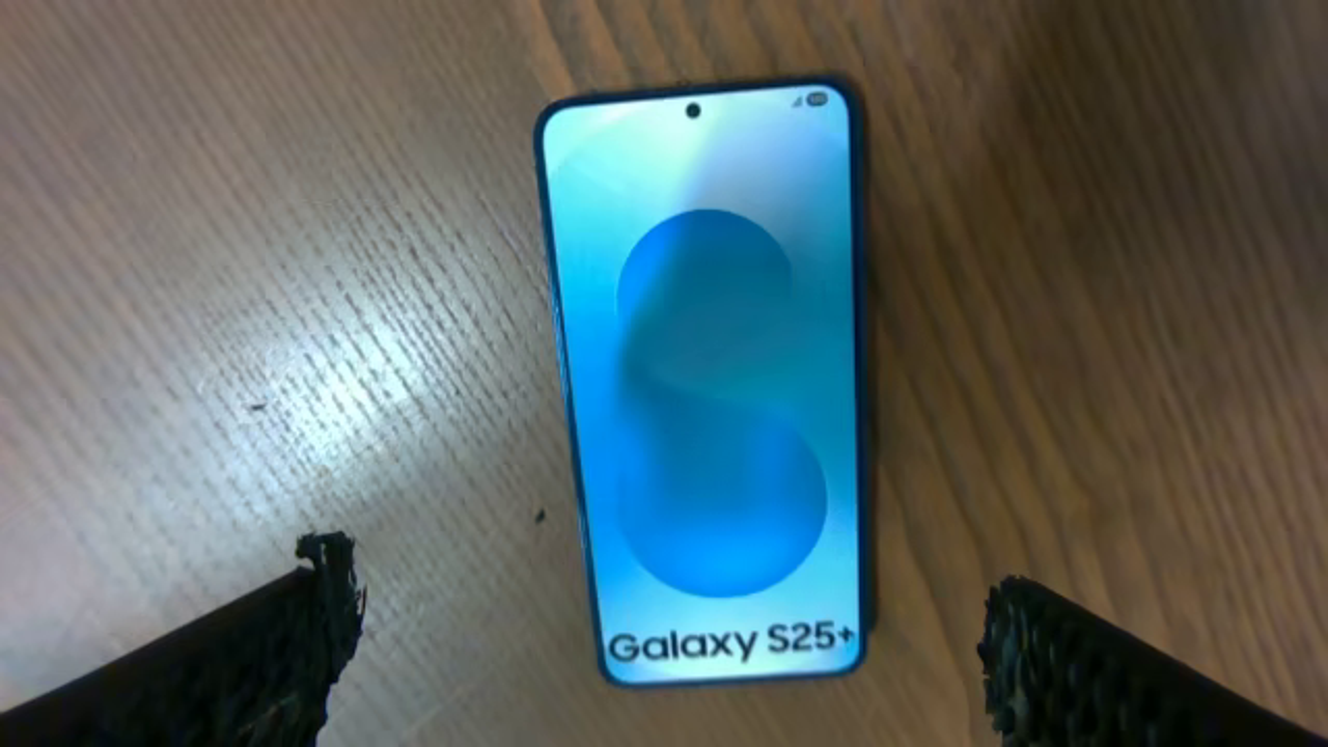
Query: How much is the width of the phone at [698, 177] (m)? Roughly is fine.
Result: 0.08
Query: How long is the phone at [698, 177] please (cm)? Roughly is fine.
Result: 16
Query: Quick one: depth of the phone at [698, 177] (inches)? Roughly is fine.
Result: 6
